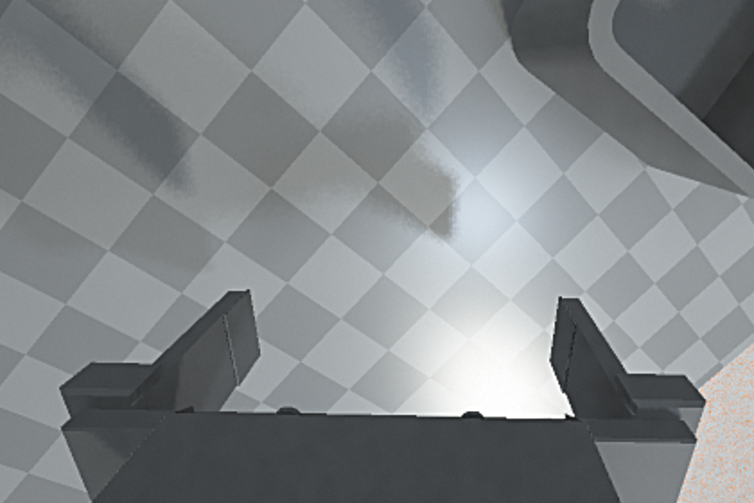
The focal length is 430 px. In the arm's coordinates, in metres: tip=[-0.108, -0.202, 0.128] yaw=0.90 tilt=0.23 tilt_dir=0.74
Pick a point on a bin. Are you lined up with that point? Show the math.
Bin: pixel (717, 42)
Spot straight below the gripper: (386, 260)
Offset right in the image ≈ 0.133 m
Offset up in the image ≈ 0.086 m
Image right, in the arm's axes = (cos(yaw), sin(yaw)) = (cos(0.90), sin(0.90)) = (0.622, 0.783)
Image up, in the arm's axes = (-sin(yaw), cos(yaw)) = (-0.783, 0.622)
Move = offset right * image right + offset up * image up = 0.133 * (0.622, 0.783) + 0.086 * (-0.783, 0.622) = (0.015, 0.158) m
Target = tip + move = (-0.108, -0.202) + (0.015, 0.158) = (-0.093, -0.044) m
Distance to move = sqrt(0.015^2 + 0.158^2) = 0.159 m
Lined up (within 0.02 m)? 0.159 >= 0.02, so no
